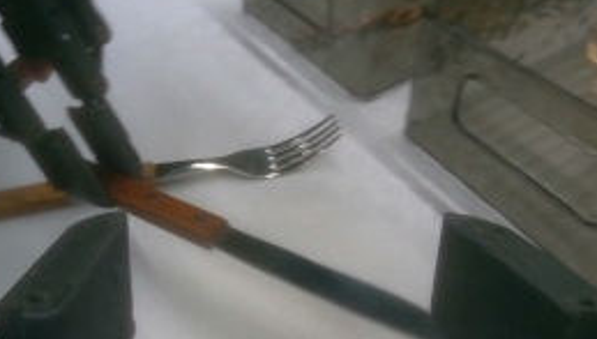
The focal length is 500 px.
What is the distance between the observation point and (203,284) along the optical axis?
0.23m

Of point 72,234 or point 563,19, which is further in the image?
point 563,19

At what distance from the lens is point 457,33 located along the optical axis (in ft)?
0.77

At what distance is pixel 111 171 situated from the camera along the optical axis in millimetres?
225

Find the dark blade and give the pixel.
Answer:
(326,280)

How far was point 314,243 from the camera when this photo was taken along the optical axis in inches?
9.80

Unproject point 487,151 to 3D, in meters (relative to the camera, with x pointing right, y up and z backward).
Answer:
(0.087, 0.008, -0.248)

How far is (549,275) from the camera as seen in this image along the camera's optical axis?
8.0 cm

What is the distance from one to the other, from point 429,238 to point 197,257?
114 mm

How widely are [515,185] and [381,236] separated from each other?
6.4 centimetres

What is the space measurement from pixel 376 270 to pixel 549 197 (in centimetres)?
7.9

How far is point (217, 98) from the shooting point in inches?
12.90

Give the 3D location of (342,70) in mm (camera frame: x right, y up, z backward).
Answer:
(26, 61, -321)

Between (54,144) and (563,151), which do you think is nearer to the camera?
(54,144)

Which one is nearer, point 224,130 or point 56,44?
point 56,44

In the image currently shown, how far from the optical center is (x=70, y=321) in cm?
6.4

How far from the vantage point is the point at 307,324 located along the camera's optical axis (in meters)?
0.22

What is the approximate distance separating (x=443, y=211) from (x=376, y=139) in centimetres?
6.0
